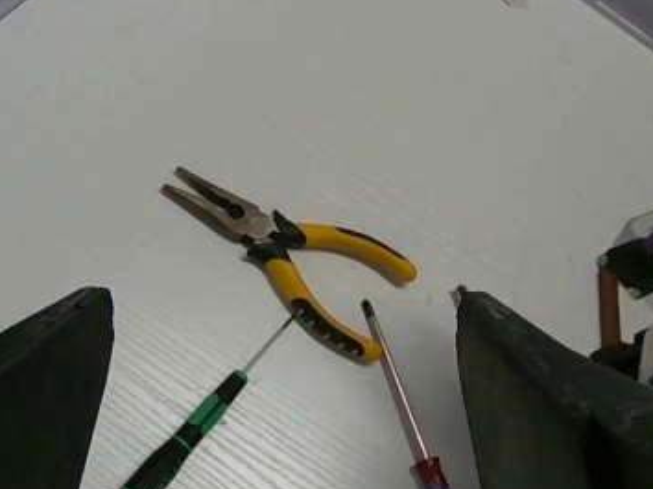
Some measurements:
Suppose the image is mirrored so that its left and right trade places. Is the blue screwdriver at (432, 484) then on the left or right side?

left

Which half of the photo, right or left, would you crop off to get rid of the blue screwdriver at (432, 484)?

right

